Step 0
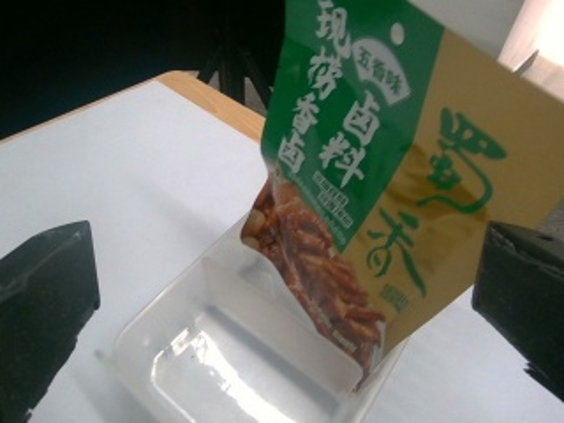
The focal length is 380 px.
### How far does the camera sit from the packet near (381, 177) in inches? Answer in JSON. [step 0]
{"value_in": 7.5}

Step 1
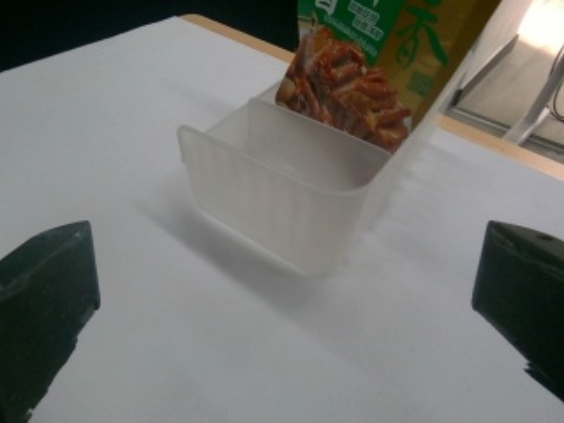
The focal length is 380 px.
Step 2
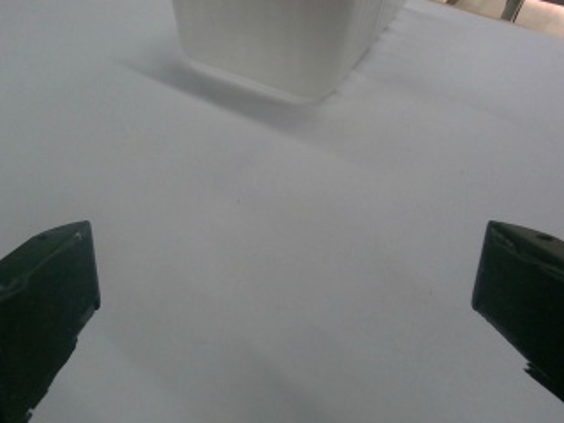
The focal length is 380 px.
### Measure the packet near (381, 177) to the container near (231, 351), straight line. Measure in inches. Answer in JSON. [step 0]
{"value_in": 7.0}

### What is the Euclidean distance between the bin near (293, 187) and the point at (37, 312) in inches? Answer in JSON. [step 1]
{"value_in": 6.6}

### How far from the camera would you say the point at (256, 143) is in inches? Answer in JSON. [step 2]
{"value_in": 10.0}

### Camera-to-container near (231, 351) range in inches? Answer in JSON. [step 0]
{"value_in": 11.3}

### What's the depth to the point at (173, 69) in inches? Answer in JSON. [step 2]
{"value_in": 11.9}

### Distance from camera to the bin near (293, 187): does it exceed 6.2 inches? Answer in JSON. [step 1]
{"value": true}

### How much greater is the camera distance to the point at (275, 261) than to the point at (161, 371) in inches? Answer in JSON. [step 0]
{"value_in": 2.0}

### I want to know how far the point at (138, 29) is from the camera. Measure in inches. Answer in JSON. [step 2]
{"value_in": 13.6}

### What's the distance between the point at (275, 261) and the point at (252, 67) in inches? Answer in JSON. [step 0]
{"value_in": 52.1}

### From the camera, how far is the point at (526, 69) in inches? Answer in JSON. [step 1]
{"value_in": 78.7}

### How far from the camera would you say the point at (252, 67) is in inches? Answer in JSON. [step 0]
{"value_in": 58.8}

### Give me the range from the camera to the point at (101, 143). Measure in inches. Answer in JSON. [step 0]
{"value_in": 17.7}

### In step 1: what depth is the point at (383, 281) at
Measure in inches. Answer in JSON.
{"value_in": 10.9}

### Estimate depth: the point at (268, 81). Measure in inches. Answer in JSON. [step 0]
{"value_in": 59.9}

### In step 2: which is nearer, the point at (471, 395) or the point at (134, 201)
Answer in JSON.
{"value": "point at (471, 395)"}

